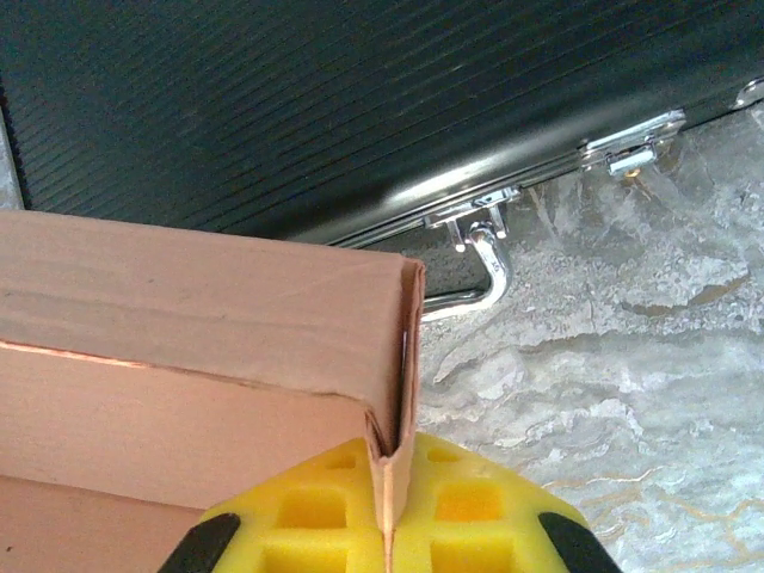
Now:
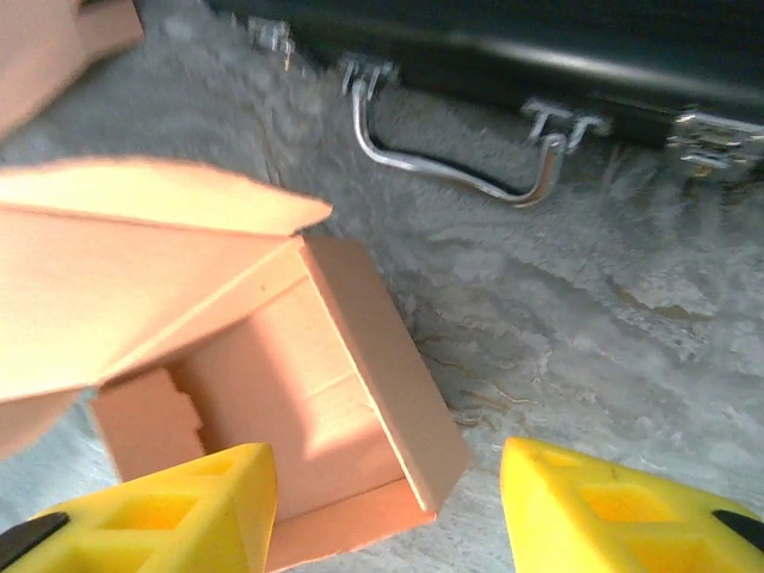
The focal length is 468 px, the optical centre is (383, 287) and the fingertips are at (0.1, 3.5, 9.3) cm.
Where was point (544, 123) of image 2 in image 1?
[457, 224]
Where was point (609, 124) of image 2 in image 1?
[515, 189]
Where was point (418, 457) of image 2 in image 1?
out of view
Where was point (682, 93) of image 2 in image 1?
[570, 137]
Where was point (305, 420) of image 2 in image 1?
out of view
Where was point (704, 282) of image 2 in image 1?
[712, 247]
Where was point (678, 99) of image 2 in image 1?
[571, 143]
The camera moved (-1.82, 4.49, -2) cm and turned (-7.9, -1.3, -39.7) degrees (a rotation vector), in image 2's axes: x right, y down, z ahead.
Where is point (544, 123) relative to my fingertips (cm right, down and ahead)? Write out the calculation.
Same point in image 1: (457, 224)
Lens distortion: small
Corrected for the turn = (457, 224) rotated by (7.9, 1.3, 39.7) degrees = (514, 229)
Shift in y = 229 - 123 = 106 px
Pixels from centre = 229 - 287 = -58 px
Depth = (focal length * move down - pixels from centre * move ahead) / shift = (468 * 4.49 - (-58) * (-2)) / 106 = (2101.32 - 116) / 106 = 1985.32 / 106 = 18.7 cm
Right of the camera = (x - centre x) * depth / focal length = (544 - 383) * 18.7 / 468 = 6.4 cm
Down from the camera = (y - centre y) * depth / focal length = (123 - 287) * 18.7 / 468 = -6.6 cm
Offset = (right, down, depth) - fingertips = (6.4, -6.6, 18.7) - (0.1, 3.5, 9.3) = (6.3, -10.1, 9.4) cm
Between the fingers? no
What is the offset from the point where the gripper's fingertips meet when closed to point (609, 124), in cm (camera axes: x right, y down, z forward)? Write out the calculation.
Same point in image 1: (515, 189)
Lens distortion: small
Corrected for the turn = (515, 189) rotated by (7.9, 1.3, 39.7) degrees = (584, 239)
Shift in y = 239 - 124 = 115 px
Pixels from centre = 239 - 287 = -48 px
Depth = (focal length * move down - pixels from centre * move ahead) / shift = (468 * 4.49 - (-48) * (-2)) / 115 = (2101.32 - 96) / 115 = 2005.32 / 115 = 17.4 cm
Right of the camera = (x - centre x) * depth / focal length = (609 - 383) * 17.4 / 468 = 8.4 cm
Down from the camera = (y - centre y) * depth / focal length = (124 - 287) * 17.4 / 468 = -6.1 cm
Offset = (right, down, depth) - fingertips = (8.4, -6.1, 17.4) - (0.1, 3.5, 9.3) = (8.3, -9.6, 8.1) cm
Between the fingers? no
